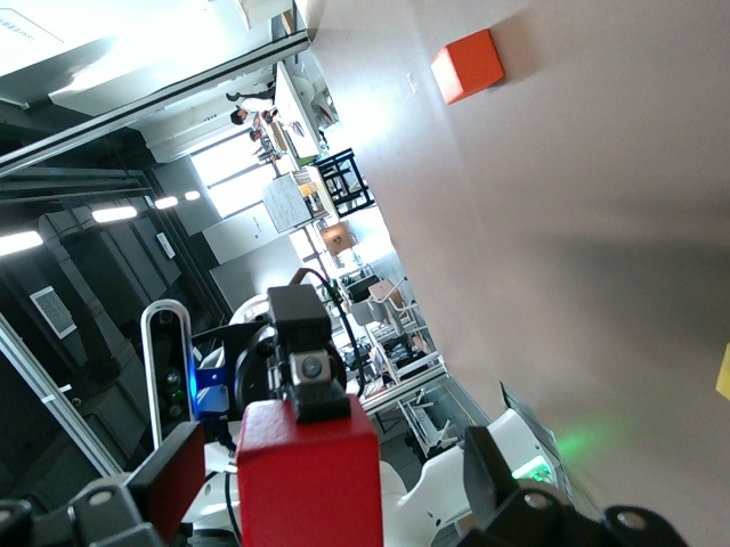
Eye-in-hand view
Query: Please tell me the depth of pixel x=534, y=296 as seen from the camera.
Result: 23.8 inches
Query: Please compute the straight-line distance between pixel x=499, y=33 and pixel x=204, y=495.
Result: 22.4 inches
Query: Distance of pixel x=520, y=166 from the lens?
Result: 19.1 inches
